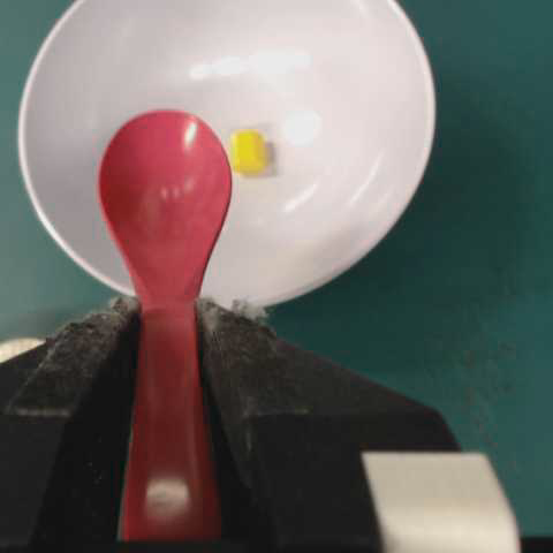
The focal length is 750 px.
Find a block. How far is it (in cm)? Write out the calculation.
Pixel: (250, 150)
Edge pixels: (249, 129), (249, 174)
Apparent span = 174 - 129 = 45 px
True span ~ 2.0 cm
Distance = focal length * true span / apparent span = 750 * 2.0 / 45 = 33.3 cm
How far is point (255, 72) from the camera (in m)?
0.335
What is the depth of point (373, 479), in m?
0.077
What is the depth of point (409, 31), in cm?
27.5
